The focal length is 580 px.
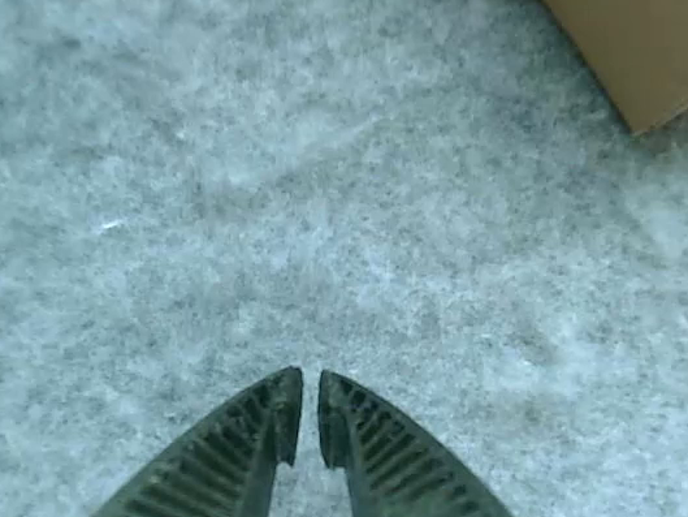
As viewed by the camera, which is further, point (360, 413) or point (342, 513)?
point (342, 513)

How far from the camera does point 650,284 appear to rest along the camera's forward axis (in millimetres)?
141

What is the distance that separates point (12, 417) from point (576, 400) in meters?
0.128

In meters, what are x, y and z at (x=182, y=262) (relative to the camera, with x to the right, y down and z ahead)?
(-0.038, 0.001, 0.139)

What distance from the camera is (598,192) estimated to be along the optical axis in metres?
0.145

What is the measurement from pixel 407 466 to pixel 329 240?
0.062 metres

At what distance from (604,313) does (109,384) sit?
0.382 feet

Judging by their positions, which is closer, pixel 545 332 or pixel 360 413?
pixel 360 413

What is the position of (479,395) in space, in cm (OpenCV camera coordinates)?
(3.1, 3.2, 13.5)

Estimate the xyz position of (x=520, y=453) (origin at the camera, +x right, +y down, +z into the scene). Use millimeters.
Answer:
(41, 45, 133)

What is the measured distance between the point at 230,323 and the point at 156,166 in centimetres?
4.2

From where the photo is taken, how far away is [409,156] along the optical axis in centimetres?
14.5

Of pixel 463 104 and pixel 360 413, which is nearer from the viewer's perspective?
pixel 360 413

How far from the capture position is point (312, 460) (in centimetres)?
13.1

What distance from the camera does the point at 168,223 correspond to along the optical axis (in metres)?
0.141

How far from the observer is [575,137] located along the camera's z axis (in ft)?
0.482

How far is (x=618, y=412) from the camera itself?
0.135 m

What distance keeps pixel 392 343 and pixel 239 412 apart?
44mm

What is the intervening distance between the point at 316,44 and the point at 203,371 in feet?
0.279

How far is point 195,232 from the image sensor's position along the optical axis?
14.1 centimetres

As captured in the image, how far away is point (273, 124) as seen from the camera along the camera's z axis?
0.146 m
